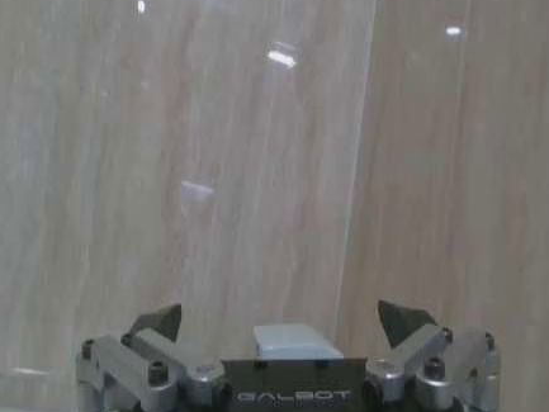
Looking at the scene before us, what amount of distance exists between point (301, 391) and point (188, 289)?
47.7 cm

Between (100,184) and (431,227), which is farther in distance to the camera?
(100,184)

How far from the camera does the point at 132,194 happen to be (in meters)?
0.575

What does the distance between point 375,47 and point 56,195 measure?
1.680 ft

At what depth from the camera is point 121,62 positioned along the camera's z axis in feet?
1.911

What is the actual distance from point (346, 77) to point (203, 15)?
242 mm

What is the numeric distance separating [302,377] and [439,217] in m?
0.346

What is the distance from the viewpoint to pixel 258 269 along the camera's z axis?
0.610 metres

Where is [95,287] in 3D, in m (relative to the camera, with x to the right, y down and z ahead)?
(-0.246, 0.083, 0.556)

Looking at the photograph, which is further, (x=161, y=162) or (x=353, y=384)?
(x=161, y=162)

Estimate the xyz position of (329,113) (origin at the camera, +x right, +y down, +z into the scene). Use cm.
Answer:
(8.6, -11.2, 65.9)

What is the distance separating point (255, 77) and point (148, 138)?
0.579 ft

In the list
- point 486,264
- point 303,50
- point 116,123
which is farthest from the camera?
point 303,50

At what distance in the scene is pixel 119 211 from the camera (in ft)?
1.869

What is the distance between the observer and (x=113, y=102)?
57.7 cm

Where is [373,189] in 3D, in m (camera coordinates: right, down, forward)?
(0.142, -0.018, 0.597)

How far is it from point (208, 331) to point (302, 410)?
0.485 meters

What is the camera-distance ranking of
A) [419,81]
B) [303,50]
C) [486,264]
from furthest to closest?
[303,50]
[419,81]
[486,264]

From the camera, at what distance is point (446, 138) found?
44.5 centimetres

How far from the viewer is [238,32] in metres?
0.632

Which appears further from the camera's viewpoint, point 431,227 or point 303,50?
point 303,50

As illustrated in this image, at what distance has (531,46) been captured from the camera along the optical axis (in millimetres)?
347

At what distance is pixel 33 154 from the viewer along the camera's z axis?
54.7 centimetres
